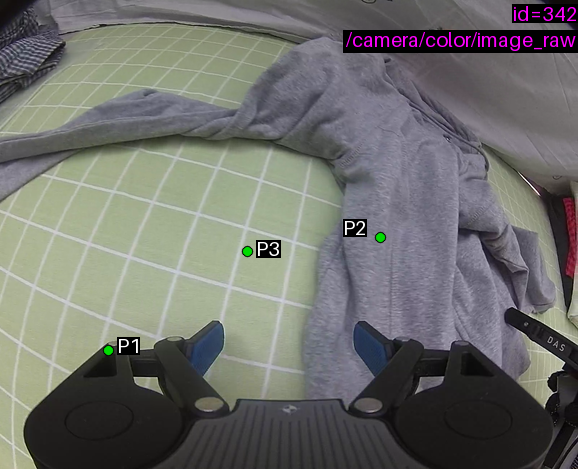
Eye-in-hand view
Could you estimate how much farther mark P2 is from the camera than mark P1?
4.4 in
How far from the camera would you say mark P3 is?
7.7 in
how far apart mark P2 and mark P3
3.9 in
